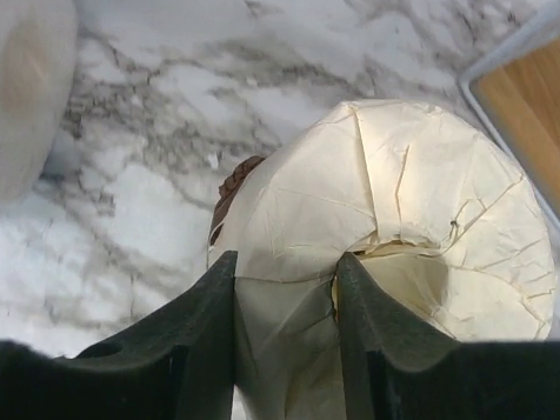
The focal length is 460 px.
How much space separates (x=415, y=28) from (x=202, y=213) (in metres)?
0.16

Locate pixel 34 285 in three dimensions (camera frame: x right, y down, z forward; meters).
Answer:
(-0.121, 0.037, 0.236)

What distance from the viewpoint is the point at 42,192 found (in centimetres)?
23.6

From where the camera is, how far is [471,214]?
146 mm

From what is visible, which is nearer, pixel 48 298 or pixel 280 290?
pixel 280 290

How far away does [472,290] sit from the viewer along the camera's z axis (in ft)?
0.47

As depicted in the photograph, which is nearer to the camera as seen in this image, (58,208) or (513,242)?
(513,242)

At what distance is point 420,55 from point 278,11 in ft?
0.28

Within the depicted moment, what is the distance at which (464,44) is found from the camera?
264 millimetres

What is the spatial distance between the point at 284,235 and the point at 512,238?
0.250 ft

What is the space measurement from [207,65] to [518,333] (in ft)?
0.63

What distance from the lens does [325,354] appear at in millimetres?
135

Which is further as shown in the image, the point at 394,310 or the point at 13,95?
the point at 13,95

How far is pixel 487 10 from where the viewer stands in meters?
0.27

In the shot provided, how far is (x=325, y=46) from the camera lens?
0.832 ft

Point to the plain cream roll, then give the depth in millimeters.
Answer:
(427, 187), 144 millimeters

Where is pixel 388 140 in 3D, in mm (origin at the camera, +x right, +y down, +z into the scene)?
(34, -22, 144)

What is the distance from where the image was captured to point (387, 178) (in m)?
0.14
